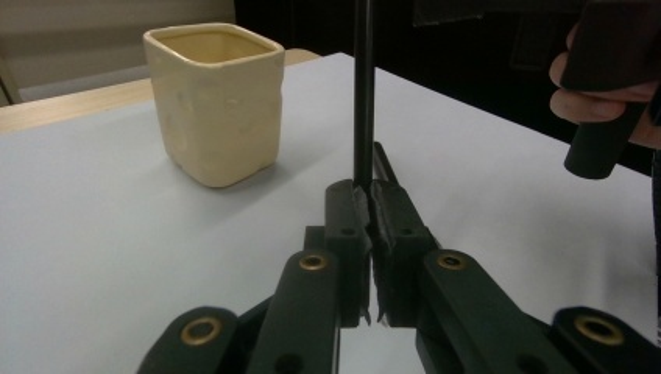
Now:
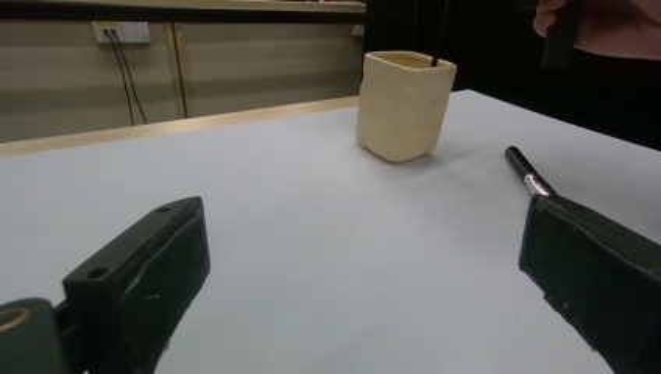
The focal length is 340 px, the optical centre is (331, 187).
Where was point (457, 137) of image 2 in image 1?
[314, 130]
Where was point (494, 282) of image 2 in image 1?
out of view
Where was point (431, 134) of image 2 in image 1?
[264, 144]
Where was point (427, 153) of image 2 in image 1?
[268, 164]
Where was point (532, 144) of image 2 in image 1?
[400, 129]
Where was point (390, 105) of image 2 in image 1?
[189, 115]
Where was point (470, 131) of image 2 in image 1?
[331, 117]
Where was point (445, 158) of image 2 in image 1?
[292, 167]
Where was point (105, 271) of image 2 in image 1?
on the gripper
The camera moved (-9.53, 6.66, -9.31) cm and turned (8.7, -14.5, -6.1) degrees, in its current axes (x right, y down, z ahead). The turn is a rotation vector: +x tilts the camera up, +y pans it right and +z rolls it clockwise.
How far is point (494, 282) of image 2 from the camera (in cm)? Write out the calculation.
Match in image 1: out of view, so can't triangulate
Depth ≈ 24.5 cm
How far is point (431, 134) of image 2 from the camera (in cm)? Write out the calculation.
Match in image 1: (264, 144)
Lens distortion: small
Without the rotation = (264, 144) rotated by (-8.7, 14.5, 6.1) degrees = (353, 194)
Disparity in x = 353 - 431 = -78 px
Pixels from centre = 353 - 331 = 22 px
Depth = (focal length × move right - pixels from centre × move ahead) / disparity = (340 × (-9.53) - 22 × (-9.31)) / (-78) = (-3240.2 - (-204.82)) / (-78) = -3035.38 / (-78) = 38.9 cm
